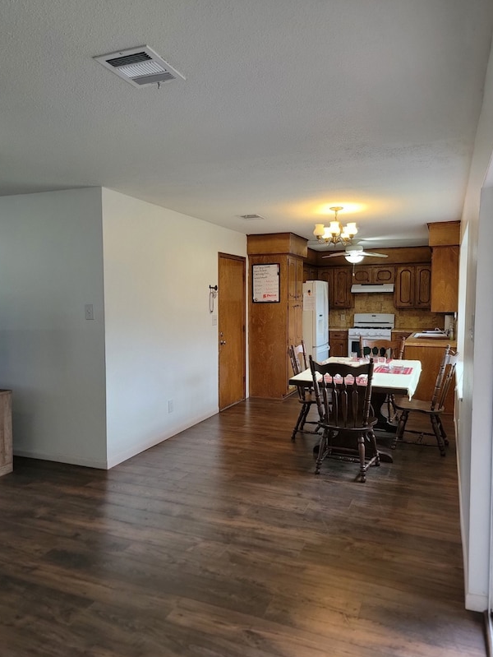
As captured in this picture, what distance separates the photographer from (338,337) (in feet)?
29.2

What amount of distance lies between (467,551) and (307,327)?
5.33 m

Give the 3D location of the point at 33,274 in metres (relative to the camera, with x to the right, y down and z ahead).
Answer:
(-1.93, -0.49, 4.19)

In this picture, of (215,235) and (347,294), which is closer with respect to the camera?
(215,235)

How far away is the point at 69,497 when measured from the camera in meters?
3.43

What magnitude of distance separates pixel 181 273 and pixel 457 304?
3456 mm

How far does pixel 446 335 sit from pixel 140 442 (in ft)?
14.9

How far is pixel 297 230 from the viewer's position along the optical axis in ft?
21.0

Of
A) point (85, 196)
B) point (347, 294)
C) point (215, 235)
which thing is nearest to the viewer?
point (85, 196)

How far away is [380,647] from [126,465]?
2.70 m

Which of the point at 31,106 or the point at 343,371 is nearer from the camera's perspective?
the point at 31,106

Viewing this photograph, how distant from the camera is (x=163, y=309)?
15.5ft

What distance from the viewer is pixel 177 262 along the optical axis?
4.97m

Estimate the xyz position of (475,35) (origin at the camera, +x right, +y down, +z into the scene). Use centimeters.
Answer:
(82, -105, 164)

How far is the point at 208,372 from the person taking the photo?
5.69 metres

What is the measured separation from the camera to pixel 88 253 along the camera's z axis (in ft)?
12.9

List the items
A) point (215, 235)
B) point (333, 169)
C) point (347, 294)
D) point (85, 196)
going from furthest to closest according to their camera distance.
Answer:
1. point (347, 294)
2. point (215, 235)
3. point (85, 196)
4. point (333, 169)

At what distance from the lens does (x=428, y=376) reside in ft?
18.9

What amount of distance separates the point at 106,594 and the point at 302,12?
103 inches

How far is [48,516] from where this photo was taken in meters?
3.11

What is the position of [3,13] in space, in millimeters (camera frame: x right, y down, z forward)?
(-802, -1040, 1536)

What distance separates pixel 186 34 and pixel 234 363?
5.08m

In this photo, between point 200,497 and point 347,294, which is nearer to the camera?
point 200,497
